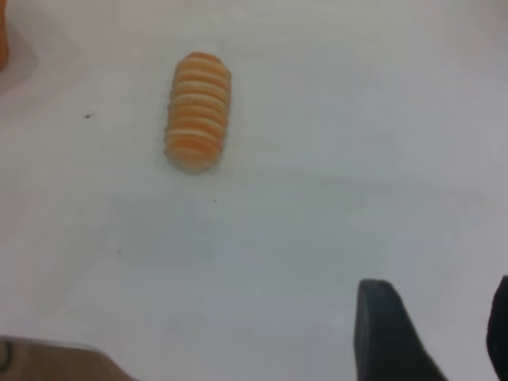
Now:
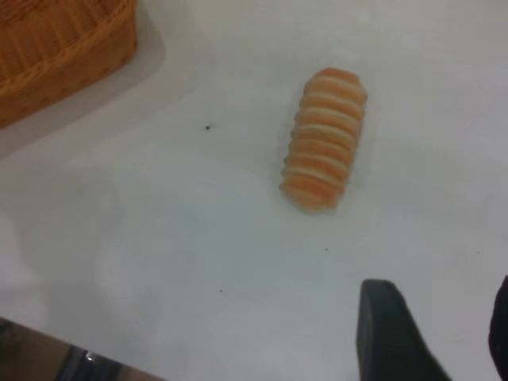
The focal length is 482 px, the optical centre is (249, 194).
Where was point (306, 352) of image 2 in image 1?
[209, 289]
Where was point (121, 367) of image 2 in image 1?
[22, 343]
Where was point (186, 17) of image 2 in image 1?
[56, 28]
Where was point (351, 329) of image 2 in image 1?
[246, 262]
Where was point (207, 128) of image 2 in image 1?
[87, 116]
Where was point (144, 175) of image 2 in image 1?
[27, 165]
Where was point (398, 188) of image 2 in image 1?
[268, 144]
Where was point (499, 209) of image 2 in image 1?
[351, 148]
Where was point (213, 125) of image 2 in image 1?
[93, 114]
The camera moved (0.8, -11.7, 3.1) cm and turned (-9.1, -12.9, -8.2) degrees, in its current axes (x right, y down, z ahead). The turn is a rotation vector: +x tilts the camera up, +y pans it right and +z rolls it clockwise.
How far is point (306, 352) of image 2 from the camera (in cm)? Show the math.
In image 1: (209, 289)
Lens distortion: small
Without the rotation = (209, 289) rotated by (9.1, 12.9, 8.2) degrees = (310, 213)
Disparity in y = 213 − 352 = -139 px
Pixels from centre = 213 − 194 = 19 px
Depth = (focal length × move down − pixels from centre × move ahead) / disparity = (482 × (-11.7) − 19 × 3.1) / (-139) = (-5639.4 − 58.9) / (-139) = -5698.3 / (-139) = 41.0 cm
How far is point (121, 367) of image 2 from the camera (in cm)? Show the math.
In image 1: (22, 343)
Lens distortion: small
Without the rotation = (22, 343) rotated by (9.1, 12.9, 8.2) degrees = (137, 232)
Disparity in y = 232 − 367 = -135 px
Pixels from centre = 232 − 194 = 38 px
Depth = (focal length × move down − pixels from centre × move ahead) / disparity = (482 × (-11.7) − 38 × 3.1) / (-135) = (-5639.4 − 117.8) / (-135) = -5757.2 / (-135) = 42.6 cm
